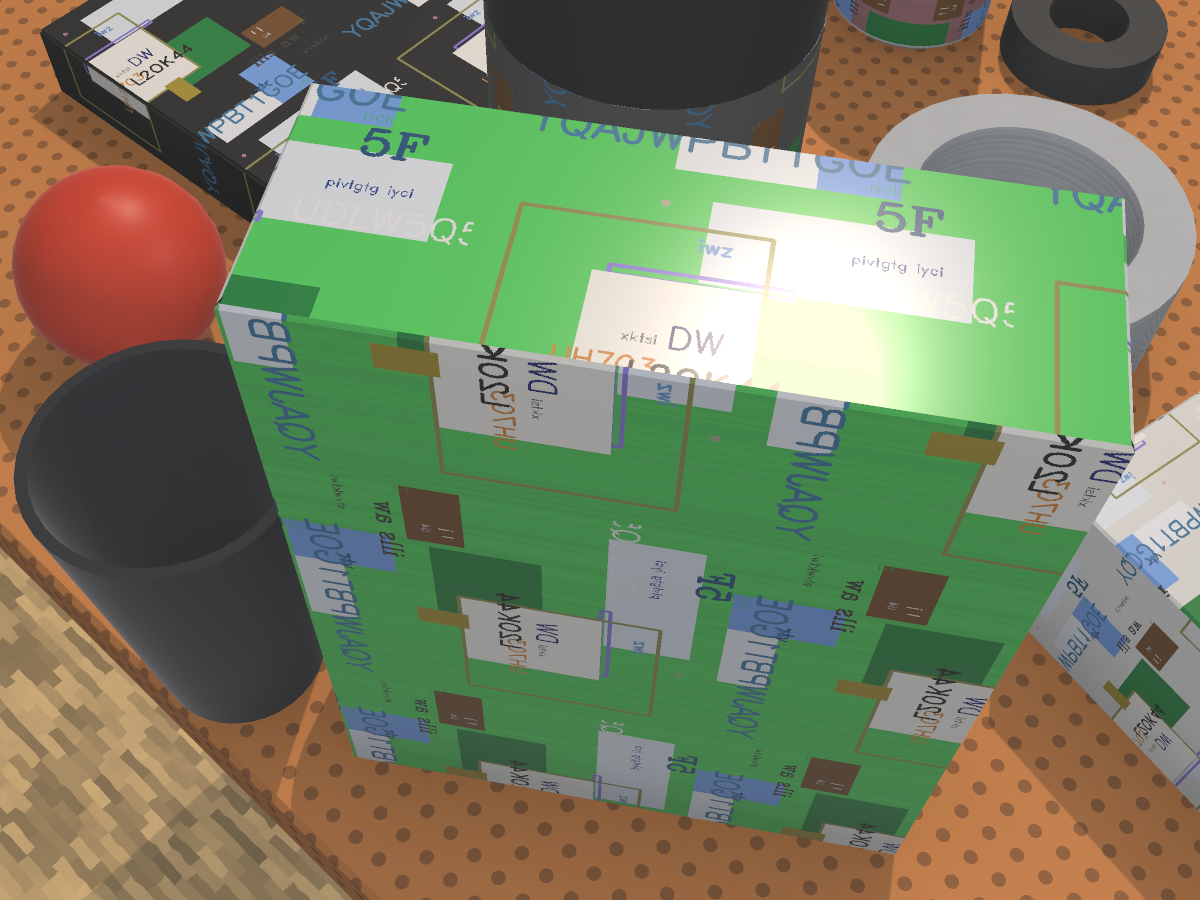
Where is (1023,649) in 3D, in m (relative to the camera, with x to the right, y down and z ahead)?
(0.129, 0.061, 0.433)

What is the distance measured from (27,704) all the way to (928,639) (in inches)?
50.36

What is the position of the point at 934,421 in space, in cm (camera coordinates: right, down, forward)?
(5.5, -0.5, 23.3)

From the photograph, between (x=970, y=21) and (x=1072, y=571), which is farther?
(x=970, y=21)

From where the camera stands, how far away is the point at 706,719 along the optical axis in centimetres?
34.4

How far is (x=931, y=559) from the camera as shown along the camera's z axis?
0.267 m

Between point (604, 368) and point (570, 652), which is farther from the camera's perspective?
point (570, 652)

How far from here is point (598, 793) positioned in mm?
398

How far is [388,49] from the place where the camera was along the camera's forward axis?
0.535 metres

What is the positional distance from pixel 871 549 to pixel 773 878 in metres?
0.159

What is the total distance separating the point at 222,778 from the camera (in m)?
1.350

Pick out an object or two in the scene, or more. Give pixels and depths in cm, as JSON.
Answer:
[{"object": "ball", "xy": [117, 262], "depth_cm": 43.5}, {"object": "cup", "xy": [168, 498], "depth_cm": 39.8}]

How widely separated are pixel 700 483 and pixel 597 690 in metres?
0.099

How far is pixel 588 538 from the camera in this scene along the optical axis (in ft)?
0.930

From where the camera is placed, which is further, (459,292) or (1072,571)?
(1072,571)

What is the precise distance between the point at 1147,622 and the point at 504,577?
0.615 feet

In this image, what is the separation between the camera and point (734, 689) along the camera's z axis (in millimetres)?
328

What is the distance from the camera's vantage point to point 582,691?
0.344 meters
